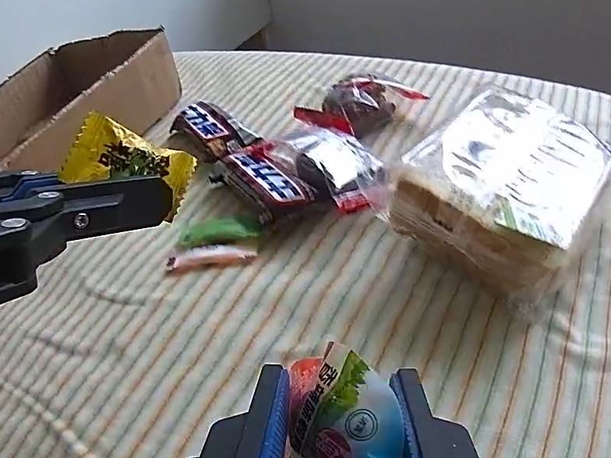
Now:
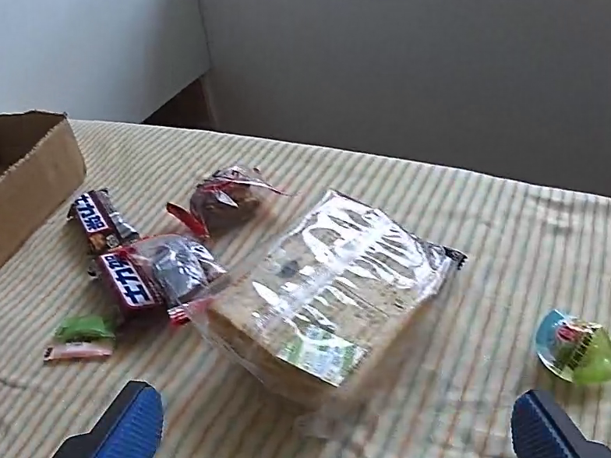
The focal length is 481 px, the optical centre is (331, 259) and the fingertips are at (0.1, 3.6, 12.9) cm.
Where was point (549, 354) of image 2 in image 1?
out of view
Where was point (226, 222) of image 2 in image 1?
[363, 125]
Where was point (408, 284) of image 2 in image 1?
[590, 166]
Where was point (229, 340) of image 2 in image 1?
[432, 213]
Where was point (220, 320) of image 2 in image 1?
[420, 192]
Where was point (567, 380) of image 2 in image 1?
out of view
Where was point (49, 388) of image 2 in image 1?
[176, 300]
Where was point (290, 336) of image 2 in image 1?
[500, 206]
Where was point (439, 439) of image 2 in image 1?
out of view
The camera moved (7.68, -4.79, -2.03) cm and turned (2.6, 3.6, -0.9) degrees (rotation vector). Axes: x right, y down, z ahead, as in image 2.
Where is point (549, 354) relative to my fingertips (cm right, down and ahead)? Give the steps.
Match in image 1: out of view, so can't triangulate
Depth: about 22.9 cm
Right of the camera: about 11.4 cm
Down from the camera: about 5.0 cm
Offset = (right, down, depth) - fingertips = (11.4, 5.0, 22.9) - (0.1, 3.6, 12.9) = (11.3, 1.4, 10.0) cm
Between the fingers? no
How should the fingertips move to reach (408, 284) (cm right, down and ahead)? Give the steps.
Match in image 1: (590, 166)
Lens distortion: too large to triangulate
Depth: about 23.4 cm
Right of the camera = (x - centre x) * depth / focal length = (408 - 331) * 23.4 / 481 = 3.7 cm
Down from the camera = (y - centre y) * depth / focal length = (284 - 259) * 23.4 / 481 = 1.2 cm
Offset = (right, down, depth) - fingertips = (3.7, 1.2, 23.4) - (0.1, 3.6, 12.9) = (3.6, -2.4, 10.5) cm
Between the fingers? no
